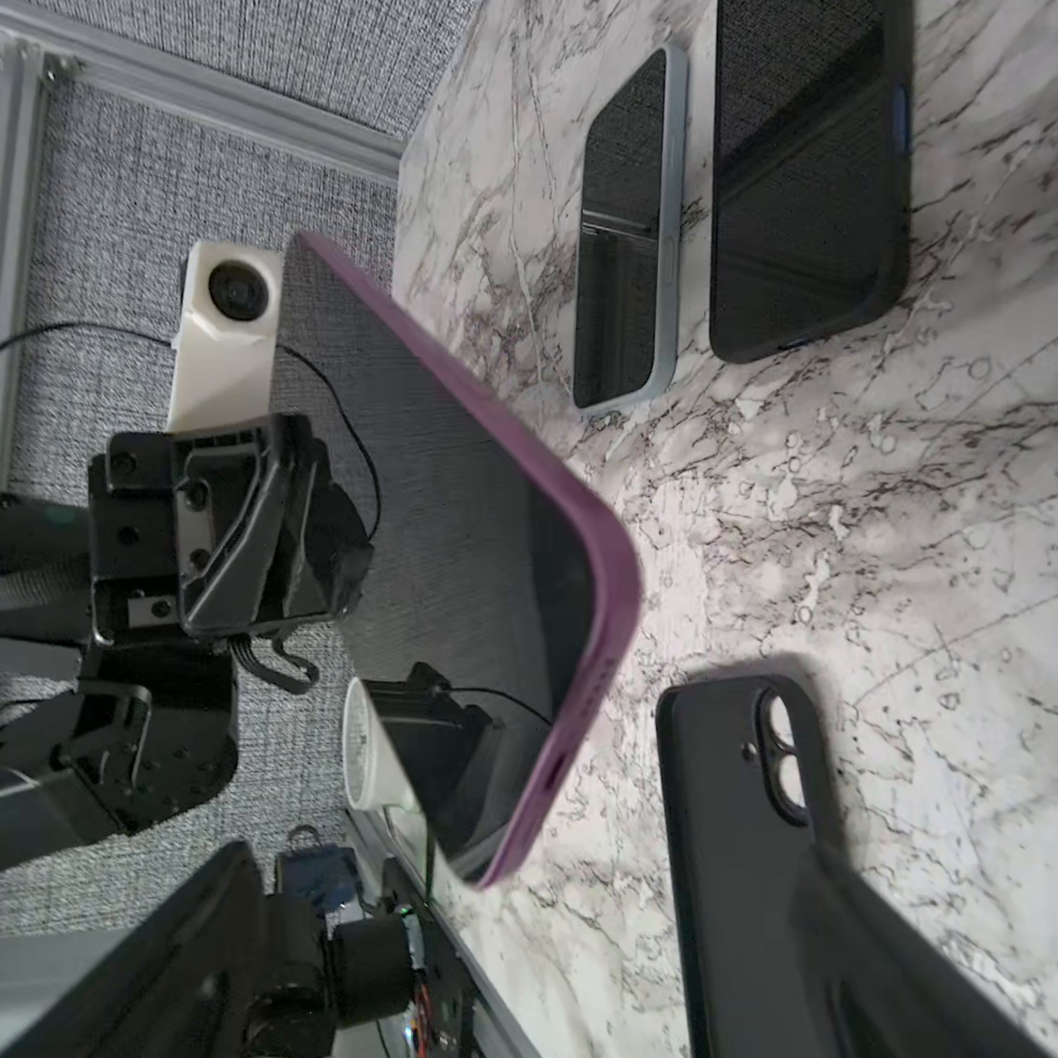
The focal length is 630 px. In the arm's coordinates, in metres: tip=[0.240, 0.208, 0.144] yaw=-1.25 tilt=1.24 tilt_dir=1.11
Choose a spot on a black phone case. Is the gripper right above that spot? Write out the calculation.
Black phone case: pixel (734, 837)
Spot straight below the gripper: (529, 881)
Error right in the picture ≈ -0.093 m (measured in the arm's xy plane; from this camera angle, the point appears right of the landing spot)
Error up in the picture ≈ -0.019 m (measured in the arm's xy plane; from this camera angle, the point appears above the landing spot)
Picture right, in the arm's axes = (cos(yaw), sin(yaw)) = (cos(-1.25), sin(-1.25)) = (0.315, -0.949)
Picture up, in the arm's axes = (-sin(yaw), cos(yaw)) = (0.949, 0.315)
Move = error right × picture right + error up × picture up = -0.093 × (0.315, -0.949) + (-0.019) × (0.949, 0.315) = (-0.047, 0.082) m
Goal = tip + move = (0.240, 0.208) + (-0.047, 0.082) = (0.193, 0.290) m
Length of the move = √((-0.047)² + 0.082²) = 0.095 m
Lined up (within 0.02 m)? 0.095 ≥ 0.02, so no
